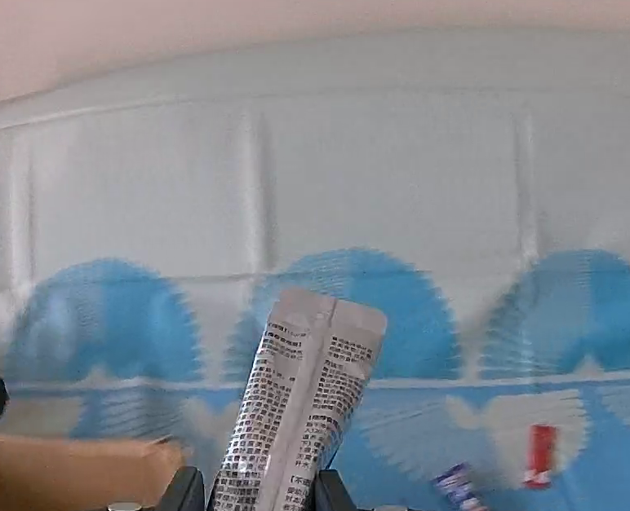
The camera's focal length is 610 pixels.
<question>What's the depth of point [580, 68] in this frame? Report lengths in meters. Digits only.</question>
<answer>0.692</answer>
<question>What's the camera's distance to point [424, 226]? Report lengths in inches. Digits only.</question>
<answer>27.7</answer>
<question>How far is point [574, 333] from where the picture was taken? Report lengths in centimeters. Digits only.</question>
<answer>68.8</answer>
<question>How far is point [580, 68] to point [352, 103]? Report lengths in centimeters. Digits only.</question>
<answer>29.5</answer>
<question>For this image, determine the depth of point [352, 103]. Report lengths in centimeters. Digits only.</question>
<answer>70.6</answer>
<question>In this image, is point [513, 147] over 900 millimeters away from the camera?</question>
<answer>Nope.</answer>
